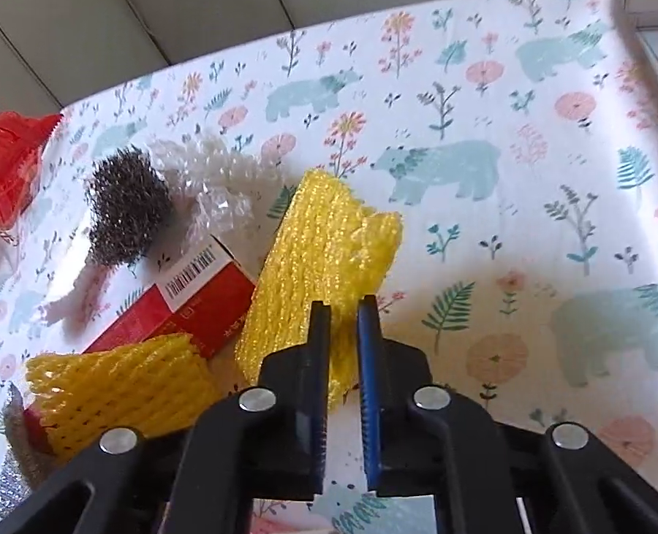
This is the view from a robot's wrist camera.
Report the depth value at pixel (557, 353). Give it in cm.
15.4
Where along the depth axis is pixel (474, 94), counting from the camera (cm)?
23.1
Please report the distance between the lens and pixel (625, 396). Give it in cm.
13.4
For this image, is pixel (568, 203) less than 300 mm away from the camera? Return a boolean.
true
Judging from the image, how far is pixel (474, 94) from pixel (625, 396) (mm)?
178
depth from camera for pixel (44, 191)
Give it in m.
0.361
